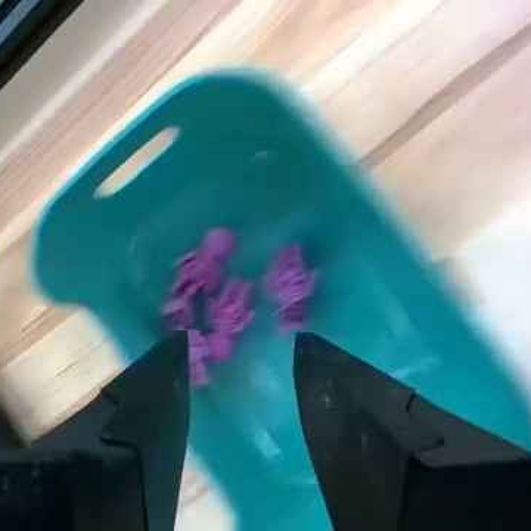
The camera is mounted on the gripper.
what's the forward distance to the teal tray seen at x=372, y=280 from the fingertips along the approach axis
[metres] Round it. 0.08 m
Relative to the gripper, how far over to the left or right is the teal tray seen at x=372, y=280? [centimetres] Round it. right 6 cm
